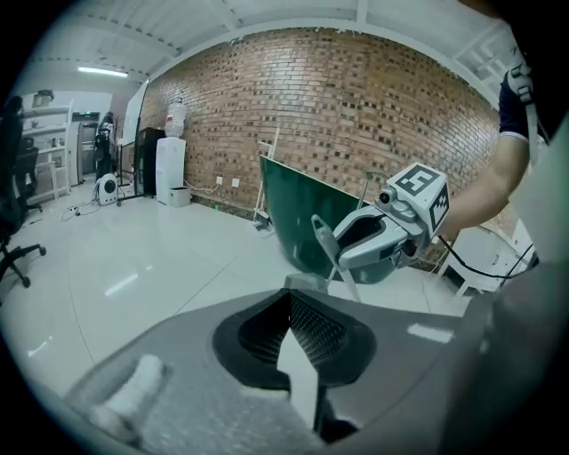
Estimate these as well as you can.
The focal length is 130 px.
Operator: How far from the surface at column 300, row 192 is the surface at column 274, row 238? (in m) No need to be exact. Digits only.
Robot: 0.71
Operator: How far from the surface at column 338, row 117 is the surface at column 196, row 166? (in m) No need to be exact. Digits only.
Robot: 1.78
Operator: How far from the surface at column 336, row 173 is the surface at column 230, row 205? (in m) No need to be exact. Digits only.
Robot: 1.22
Operator: Which is closest to the camera between the surface at column 230, row 205 and the surface at column 338, row 117?
Robot: surface at column 338, row 117
Operator: Quick sanity check: the surface at column 336, row 173 more than 0.7 metres out from the camera? Yes or no?
Robot: yes
Operator: Which is farther away in this picture, the surface at column 368, row 296 or the surface at column 196, row 166?
Robot: surface at column 196, row 166
Operator: closer one? the surface at column 300, row 192 / the surface at column 274, row 238
Robot: surface at column 300, row 192
